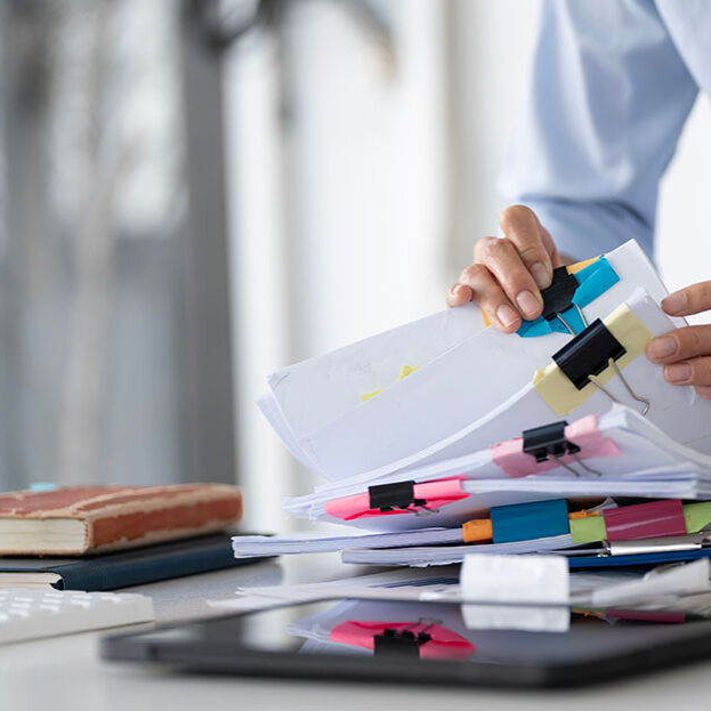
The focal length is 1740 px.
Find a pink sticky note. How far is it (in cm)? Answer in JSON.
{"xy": [420, 491], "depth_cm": 79.5}
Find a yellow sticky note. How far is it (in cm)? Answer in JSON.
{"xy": [567, 389], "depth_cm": 79.3}
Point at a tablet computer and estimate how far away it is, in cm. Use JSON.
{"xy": [439, 645], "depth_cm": 65.5}
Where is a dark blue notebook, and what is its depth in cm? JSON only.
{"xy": [86, 566], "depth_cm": 88.0}
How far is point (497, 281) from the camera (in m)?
0.894
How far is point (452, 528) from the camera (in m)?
0.835
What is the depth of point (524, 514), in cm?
80.4
